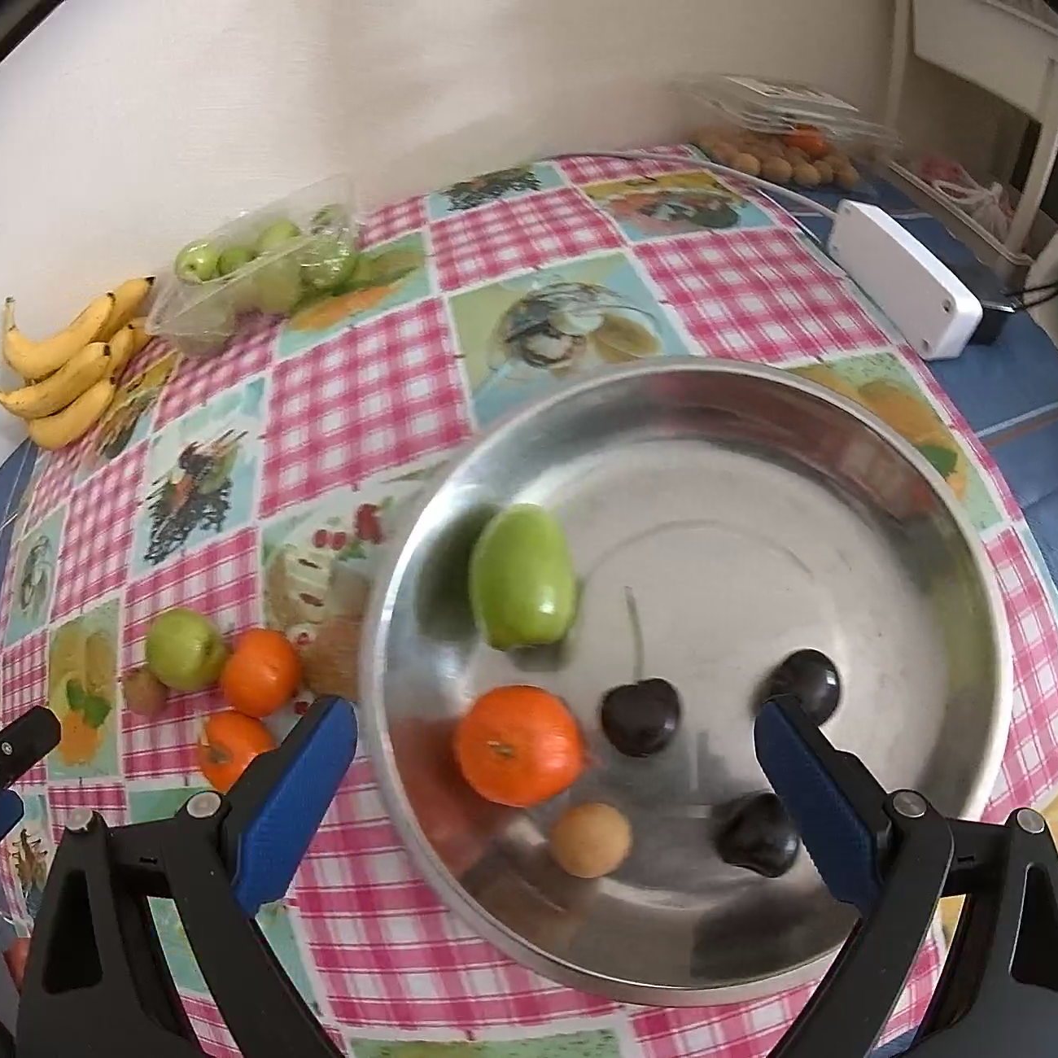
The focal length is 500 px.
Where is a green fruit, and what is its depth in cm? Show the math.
Position in the image: (520, 567)
Endpoints: (511, 506), (530, 645)
Apparent size = √((530 - 511)² + (645 - 506)²) = 140 px
Real size ≈ 5.0 cm
Distance = focal length × real size / apparent size = 500 × 5.0 / 140 = 17.9 cm
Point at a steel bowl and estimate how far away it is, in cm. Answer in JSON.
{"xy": [764, 519], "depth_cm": 19.1}
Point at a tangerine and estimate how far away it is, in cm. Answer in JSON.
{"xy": [520, 751], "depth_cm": 14.0}
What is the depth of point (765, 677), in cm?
16.8
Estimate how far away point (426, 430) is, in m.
0.23
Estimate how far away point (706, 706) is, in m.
0.17
